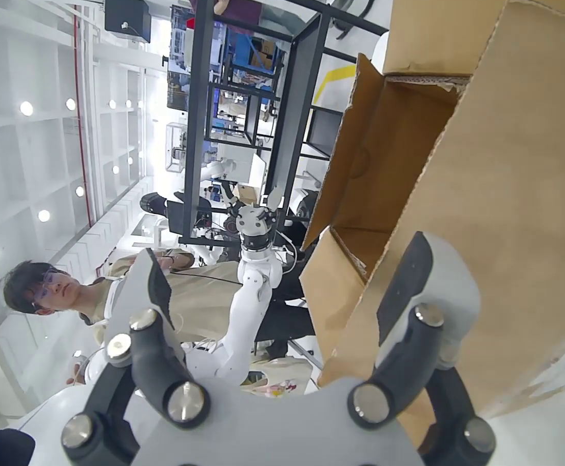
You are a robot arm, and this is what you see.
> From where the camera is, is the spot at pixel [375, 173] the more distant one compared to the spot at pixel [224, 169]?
No
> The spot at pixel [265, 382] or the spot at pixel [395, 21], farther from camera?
The spot at pixel [265, 382]
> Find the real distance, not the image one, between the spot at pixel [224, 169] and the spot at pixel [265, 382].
About 55.8 inches
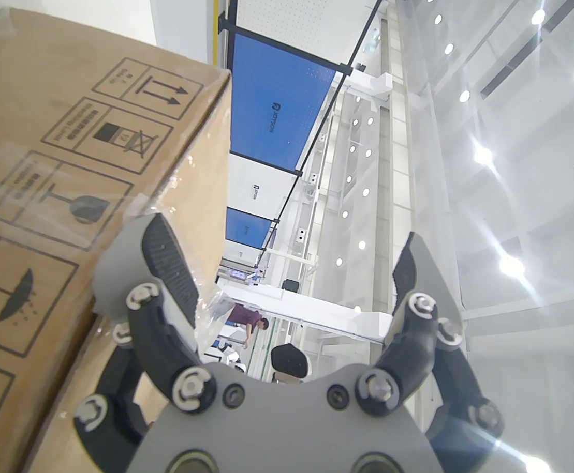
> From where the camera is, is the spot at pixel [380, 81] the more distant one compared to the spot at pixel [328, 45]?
Yes
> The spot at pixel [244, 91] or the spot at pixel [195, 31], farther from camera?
The spot at pixel [244, 91]
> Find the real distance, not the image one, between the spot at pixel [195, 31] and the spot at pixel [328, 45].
About 39.5 inches
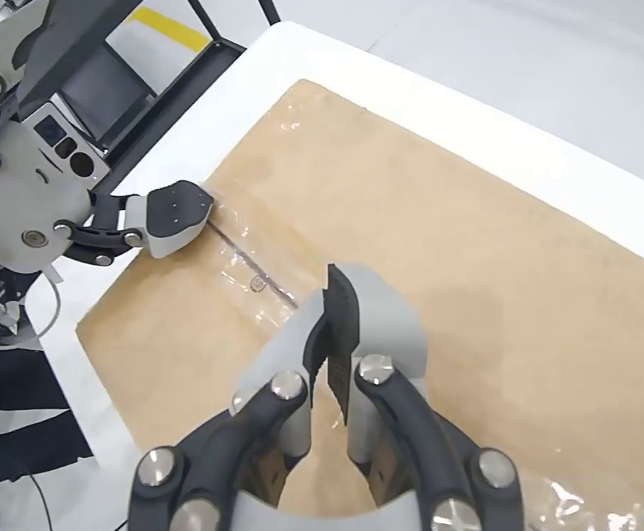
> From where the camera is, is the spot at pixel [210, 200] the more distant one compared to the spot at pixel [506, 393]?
Yes
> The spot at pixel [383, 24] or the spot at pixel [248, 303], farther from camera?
The spot at pixel [383, 24]
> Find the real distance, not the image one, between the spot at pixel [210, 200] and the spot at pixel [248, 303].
About 3.0 inches
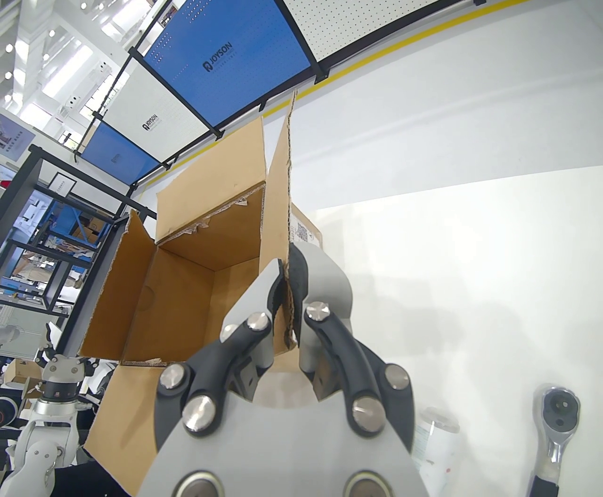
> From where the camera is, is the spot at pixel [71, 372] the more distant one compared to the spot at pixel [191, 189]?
Yes
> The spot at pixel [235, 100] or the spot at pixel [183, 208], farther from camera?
The spot at pixel [235, 100]
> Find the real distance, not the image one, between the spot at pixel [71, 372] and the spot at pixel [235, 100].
About 97.6 inches
